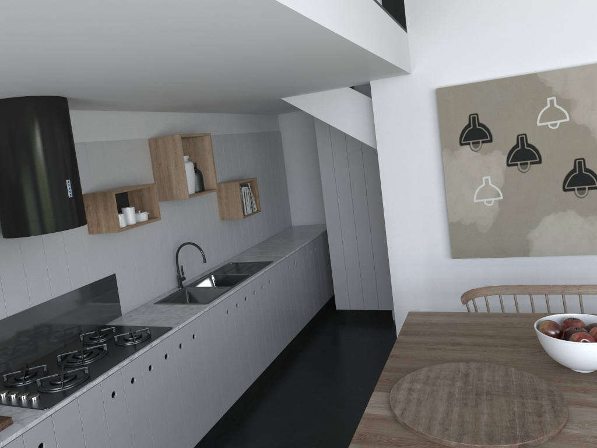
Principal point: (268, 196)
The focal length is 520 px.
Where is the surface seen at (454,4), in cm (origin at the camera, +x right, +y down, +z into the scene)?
(127, -131, 353)

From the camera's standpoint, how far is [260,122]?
589cm

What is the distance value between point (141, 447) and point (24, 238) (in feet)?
4.27

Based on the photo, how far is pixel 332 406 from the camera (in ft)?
12.2

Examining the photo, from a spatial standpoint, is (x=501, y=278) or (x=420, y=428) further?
(x=501, y=278)

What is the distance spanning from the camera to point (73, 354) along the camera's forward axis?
9.30ft

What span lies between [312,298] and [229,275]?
4.31ft

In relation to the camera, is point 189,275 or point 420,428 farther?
point 189,275

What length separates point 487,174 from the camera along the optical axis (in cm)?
354

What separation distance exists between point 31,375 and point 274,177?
3.90m

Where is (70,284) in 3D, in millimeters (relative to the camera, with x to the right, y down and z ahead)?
(-1204, 536, 3137)

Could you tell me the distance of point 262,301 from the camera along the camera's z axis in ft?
13.9

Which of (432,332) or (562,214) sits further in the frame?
(562,214)

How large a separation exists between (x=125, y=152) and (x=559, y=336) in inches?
113

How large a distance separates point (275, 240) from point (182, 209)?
159cm

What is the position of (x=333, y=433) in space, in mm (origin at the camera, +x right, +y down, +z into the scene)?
(429, 1548, 3361)

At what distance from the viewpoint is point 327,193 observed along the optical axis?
17.5ft

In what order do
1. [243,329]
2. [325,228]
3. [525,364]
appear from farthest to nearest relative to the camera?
[325,228] → [243,329] → [525,364]

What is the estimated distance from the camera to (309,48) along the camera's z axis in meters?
2.18

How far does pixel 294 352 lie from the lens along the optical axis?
477cm

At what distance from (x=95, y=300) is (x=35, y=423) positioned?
1.19m

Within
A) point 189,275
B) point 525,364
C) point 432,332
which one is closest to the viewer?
point 525,364

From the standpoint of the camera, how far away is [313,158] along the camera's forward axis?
626 centimetres
